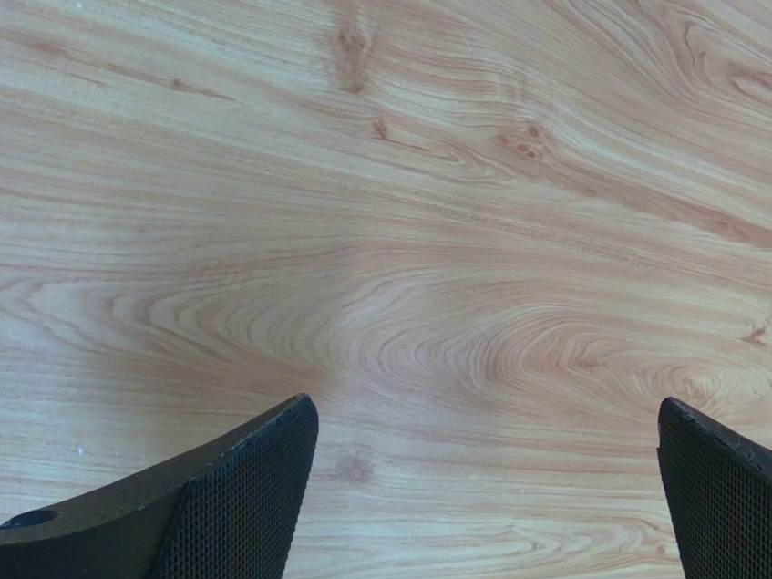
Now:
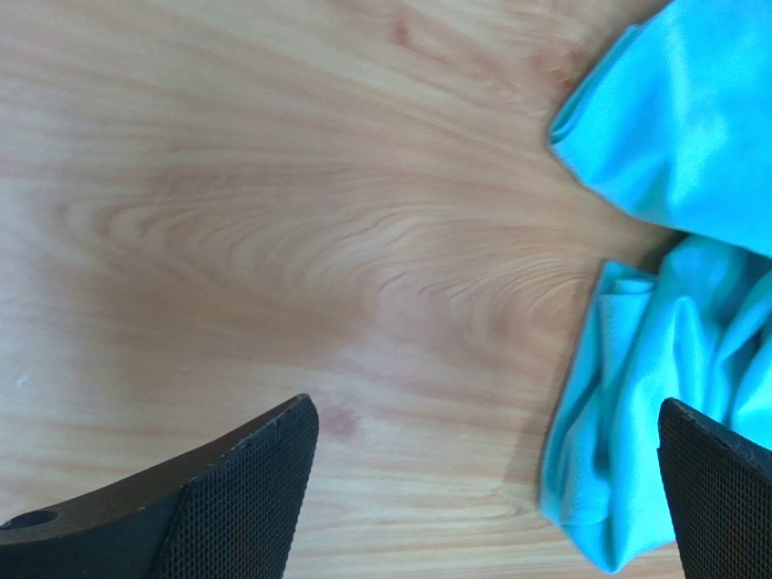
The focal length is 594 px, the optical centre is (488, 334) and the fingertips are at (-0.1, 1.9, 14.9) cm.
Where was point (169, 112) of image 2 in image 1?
[192, 216]
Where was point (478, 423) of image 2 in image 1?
[485, 463]
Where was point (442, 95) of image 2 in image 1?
[421, 177]
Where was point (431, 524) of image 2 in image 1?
[451, 564]
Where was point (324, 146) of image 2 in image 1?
[323, 230]
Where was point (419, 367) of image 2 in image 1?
[425, 414]
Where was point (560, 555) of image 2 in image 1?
out of view
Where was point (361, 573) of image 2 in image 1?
out of view
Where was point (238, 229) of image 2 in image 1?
[255, 306]
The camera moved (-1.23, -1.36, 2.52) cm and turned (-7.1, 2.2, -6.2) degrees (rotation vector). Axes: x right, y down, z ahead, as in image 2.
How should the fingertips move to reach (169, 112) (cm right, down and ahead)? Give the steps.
In image 1: (192, 216)
Lens distortion: small
Without the rotation = (192, 216) rotated by (7.1, -2.2, 6.2) degrees = (171, 99)
Disparity in y = 99 - 112 = -13 px
Pixels from centre = 99 - 334 = -235 px
Depth = (focal length × move down - pixels from centre × move ahead) / disparity = (594 × (-1.36) - (-235) × 2.52) / (-13) = (-807.84 - (-592.2)) / (-13) = -215.64 / (-13) = 16.6 cm
Right of the camera = (x - centre x) × depth / focal length = (169 - 488) × 16.6 / 594 = -8.9 cm
Down from the camera = (y - centre y) × depth / focal length = (112 - 334) × 16.6 / 594 = -6.2 cm
From the fingertips = (right, down, depth) - fingertips = (-8.9, -6.2, 16.6) - (-0.1, 1.9, 14.9) = (-8.8, -8.1, 1.7) cm
Is that point where the fingertips would close? no
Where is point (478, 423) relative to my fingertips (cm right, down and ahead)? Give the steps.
In image 1: (485, 463)
Lens distortion: small
Without the rotation = (485, 463) rotated by (7.1, -2.2, 6.2) degrees = (453, 386)
Disparity in y = 386 - 423 = -37 px
Pixels from centre = 386 - 334 = 52 px
Depth = (focal length × move down - pixels from centre × move ahead) / disparity = (594 × (-1.36) - 52 × 2.52) / (-37) = (-807.84 - 131.04) / (-37) = -938.88 / (-37) = 25.4 cm
Right of the camera = (x - centre x) × depth / focal length = (478 - 488) × 25.4 / 594 = -0.4 cm
Down from the camera = (y - centre y) × depth / focal length = (423 - 334) × 25.4 / 594 = 3.8 cm
From the fingertips = (right, down, depth) - fingertips = (-0.4, 3.8, 25.4) - (-0.1, 1.9, 14.9) = (-0.3, 1.9, 10.5) cm
Is that point where the fingertips would close? no
